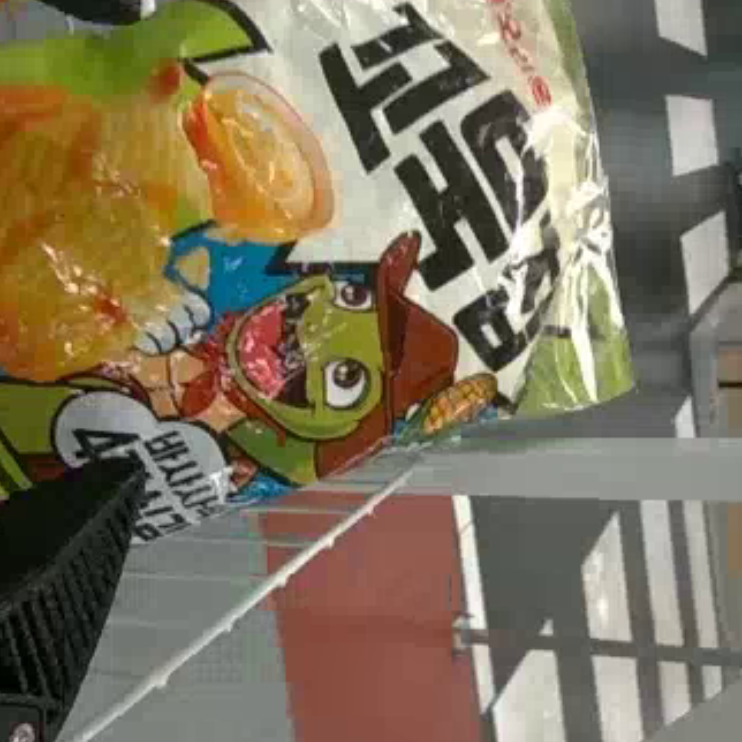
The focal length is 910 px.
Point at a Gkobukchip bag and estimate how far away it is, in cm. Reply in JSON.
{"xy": [339, 130], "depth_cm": 24.0}
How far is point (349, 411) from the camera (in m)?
0.243
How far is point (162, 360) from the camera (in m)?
0.219
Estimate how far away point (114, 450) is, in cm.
21.9
